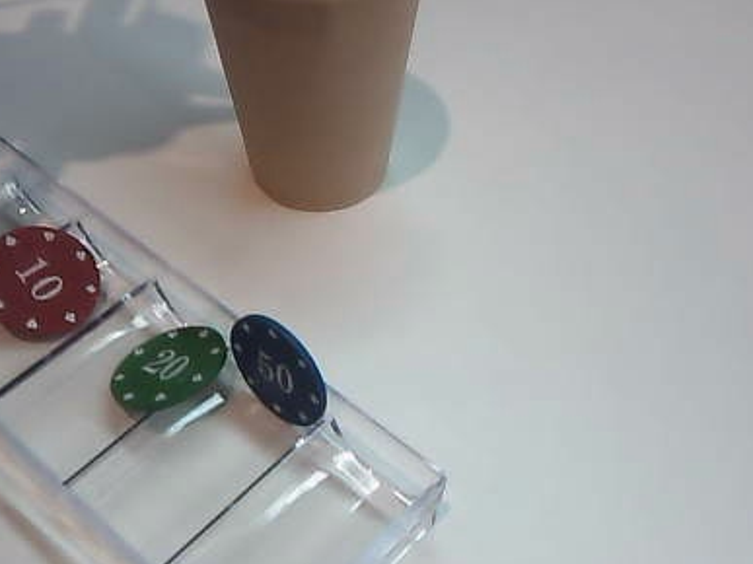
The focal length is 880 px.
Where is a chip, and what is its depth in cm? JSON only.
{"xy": [279, 368], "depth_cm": 26.0}
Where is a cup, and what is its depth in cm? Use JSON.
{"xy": [314, 26], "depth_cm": 25.7}
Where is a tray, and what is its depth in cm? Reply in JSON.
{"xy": [226, 528], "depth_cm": 26.1}
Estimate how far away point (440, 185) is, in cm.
33.5
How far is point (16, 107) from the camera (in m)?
0.366
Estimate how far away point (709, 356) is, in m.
0.289
